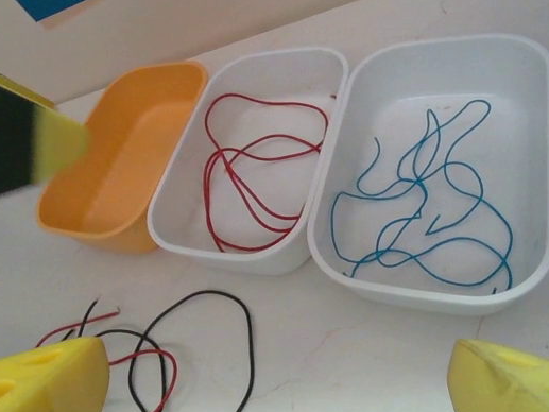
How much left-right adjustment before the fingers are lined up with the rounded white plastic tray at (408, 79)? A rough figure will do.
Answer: Roughly 13 cm right.
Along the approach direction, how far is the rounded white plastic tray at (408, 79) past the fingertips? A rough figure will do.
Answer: Around 36 cm to go.
